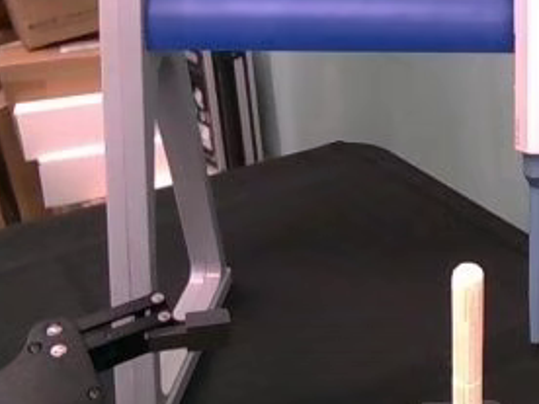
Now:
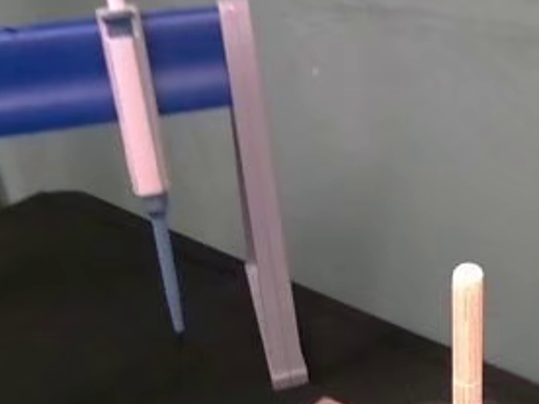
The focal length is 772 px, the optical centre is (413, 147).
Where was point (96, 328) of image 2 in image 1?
[402, 308]
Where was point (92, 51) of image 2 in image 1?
out of view
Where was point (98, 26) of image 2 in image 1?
out of view
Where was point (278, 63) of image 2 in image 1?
out of view
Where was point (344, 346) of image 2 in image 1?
out of view
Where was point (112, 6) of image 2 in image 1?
out of view
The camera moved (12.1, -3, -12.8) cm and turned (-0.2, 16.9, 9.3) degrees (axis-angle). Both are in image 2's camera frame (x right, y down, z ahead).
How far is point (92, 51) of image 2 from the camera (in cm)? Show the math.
Match in image 1: out of view, so can't triangulate
Depth by eye ~ 49.5 cm
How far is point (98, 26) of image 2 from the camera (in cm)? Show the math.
Match in image 1: out of view, so can't triangulate
Depth by eye ~ 48.4 cm
